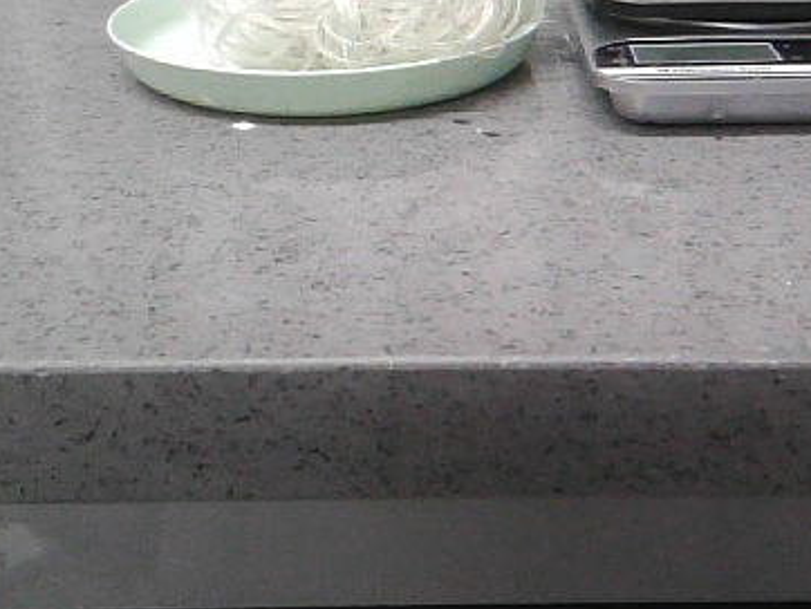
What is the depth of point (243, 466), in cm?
26.9
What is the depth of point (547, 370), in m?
0.26
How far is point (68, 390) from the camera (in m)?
0.26
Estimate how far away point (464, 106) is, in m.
0.42
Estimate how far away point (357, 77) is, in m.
0.40
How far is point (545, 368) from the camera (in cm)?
26.1
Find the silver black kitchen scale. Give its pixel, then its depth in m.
(675, 27), 0.444 m
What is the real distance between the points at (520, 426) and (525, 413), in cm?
0.4
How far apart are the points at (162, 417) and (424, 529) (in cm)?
7.9
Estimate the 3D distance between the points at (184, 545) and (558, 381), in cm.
11.9
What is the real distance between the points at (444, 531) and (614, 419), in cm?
6.7
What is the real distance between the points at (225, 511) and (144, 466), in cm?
3.5
